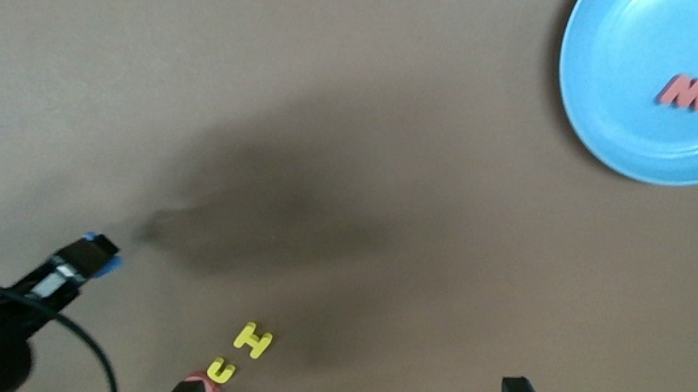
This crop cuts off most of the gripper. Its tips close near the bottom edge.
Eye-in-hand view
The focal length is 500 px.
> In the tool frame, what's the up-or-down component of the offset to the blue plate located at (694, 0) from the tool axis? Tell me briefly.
18.4 cm up in the wrist view.
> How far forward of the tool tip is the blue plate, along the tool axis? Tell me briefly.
About 22.0 cm along the axis.
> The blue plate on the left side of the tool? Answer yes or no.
No
